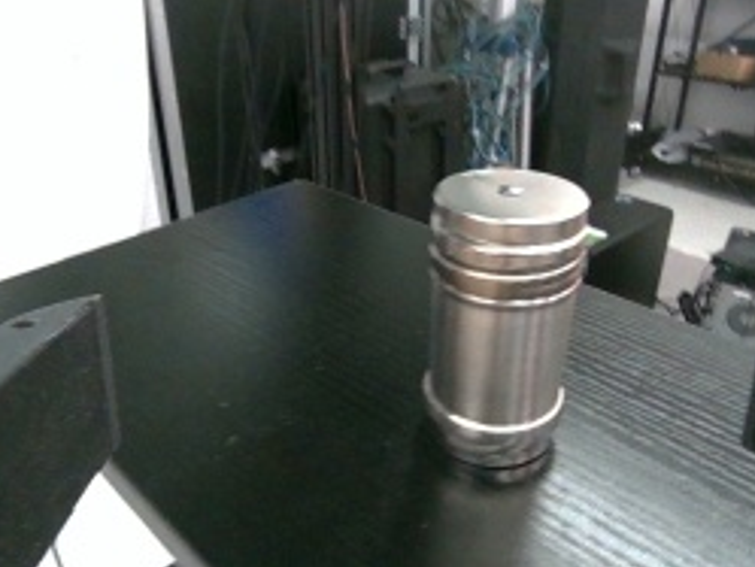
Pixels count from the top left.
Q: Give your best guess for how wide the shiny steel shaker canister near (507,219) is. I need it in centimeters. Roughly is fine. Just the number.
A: 4
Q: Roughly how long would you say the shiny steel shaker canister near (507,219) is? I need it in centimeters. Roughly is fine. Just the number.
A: 8
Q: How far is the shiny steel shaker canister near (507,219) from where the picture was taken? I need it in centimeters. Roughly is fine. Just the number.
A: 16
